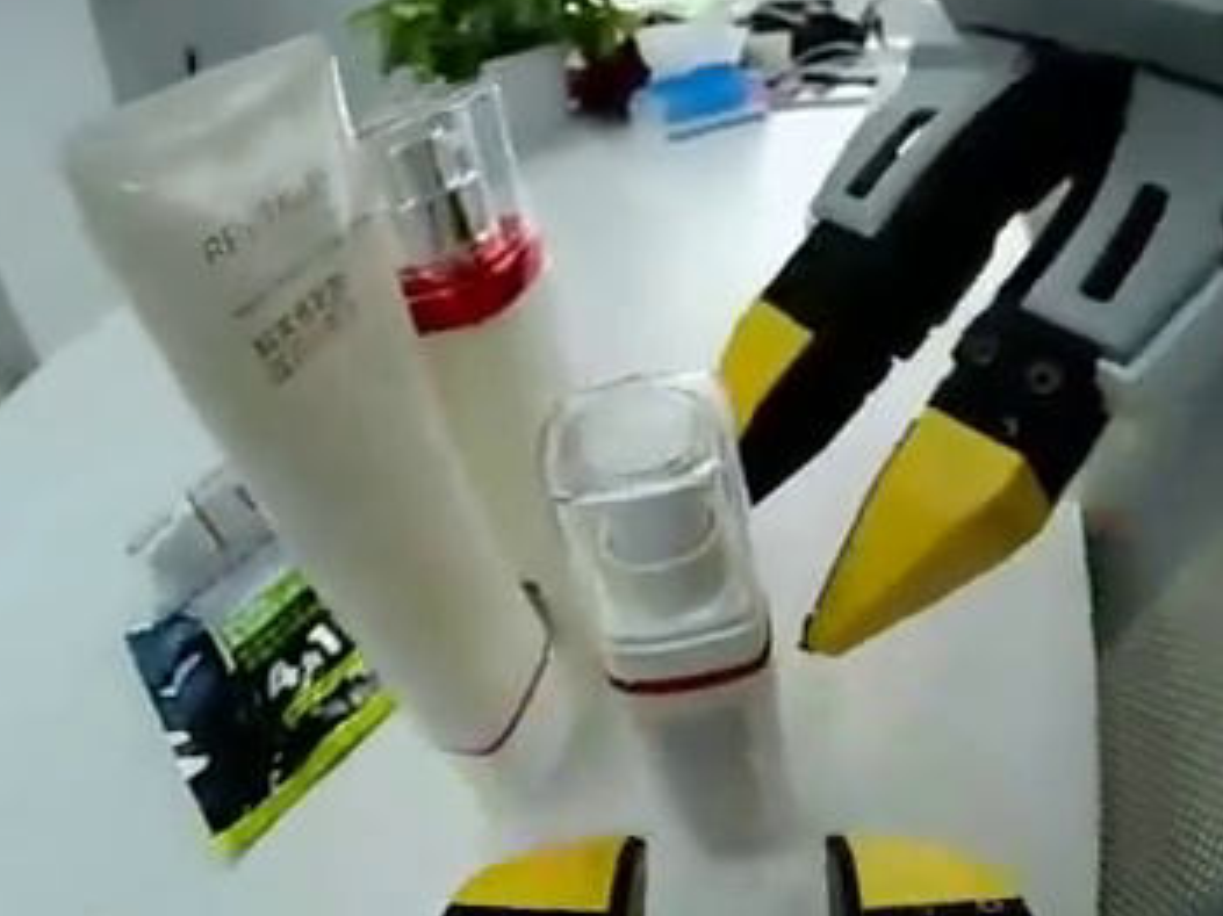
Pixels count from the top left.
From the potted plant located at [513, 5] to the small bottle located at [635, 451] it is 0.87 m.
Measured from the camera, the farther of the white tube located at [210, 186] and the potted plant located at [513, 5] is the potted plant.
